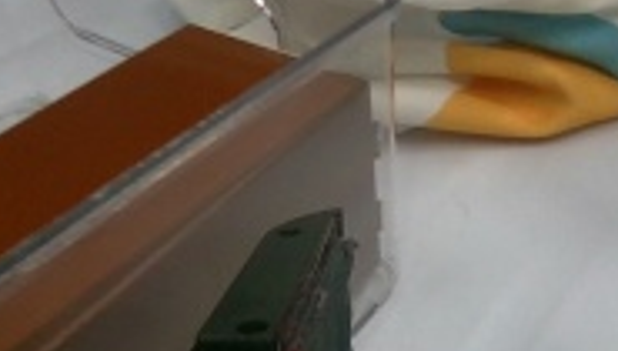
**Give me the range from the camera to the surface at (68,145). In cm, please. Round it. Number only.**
14

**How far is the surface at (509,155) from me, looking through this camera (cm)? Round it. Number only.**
22

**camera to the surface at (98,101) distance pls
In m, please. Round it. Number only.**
0.15

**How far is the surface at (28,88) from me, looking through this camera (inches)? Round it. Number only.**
11

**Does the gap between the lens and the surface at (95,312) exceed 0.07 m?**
Yes

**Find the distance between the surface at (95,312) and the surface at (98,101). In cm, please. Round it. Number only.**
5

